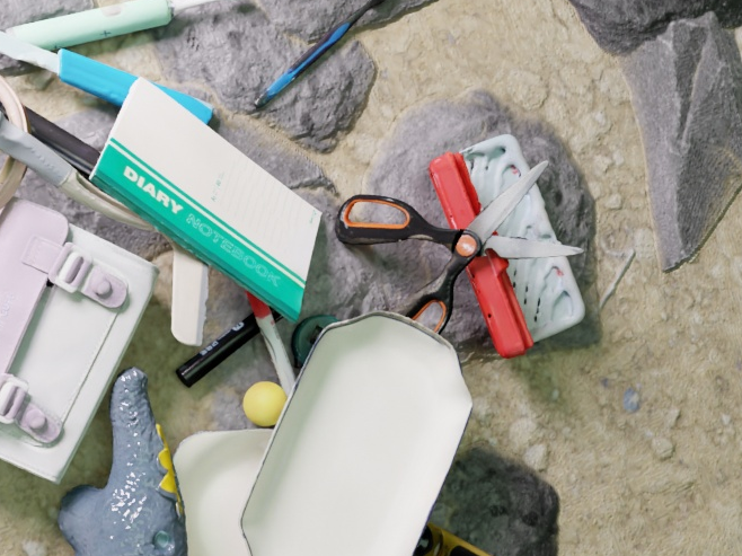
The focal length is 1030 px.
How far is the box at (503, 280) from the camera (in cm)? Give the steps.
Edge pixels: (479, 143), (552, 335)
True size ≈ 19.5 cm
Size in the image = √((552 − 479)² + (335 − 143)²) = 205 px
Depth = focal length × true size ÷ size in the image = 1030 × 19.5 ÷ 205 = 98.0 cm
